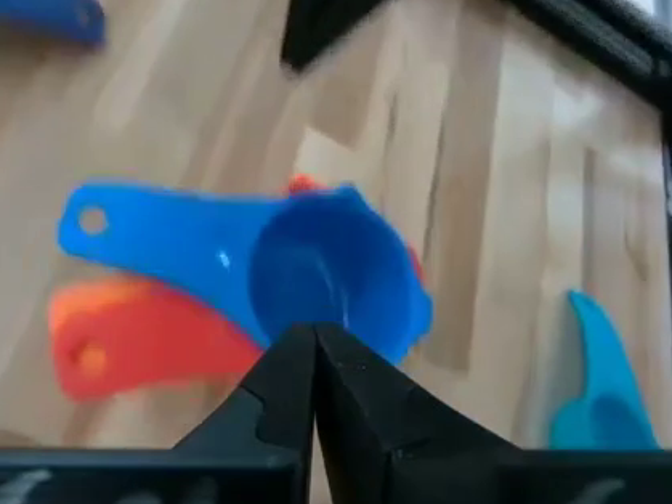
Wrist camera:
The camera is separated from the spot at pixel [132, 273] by seventeen centimetres.
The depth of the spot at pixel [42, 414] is nineteen centimetres.
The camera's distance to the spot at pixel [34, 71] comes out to twenty-two centimetres.
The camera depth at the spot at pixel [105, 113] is twenty-four centimetres.
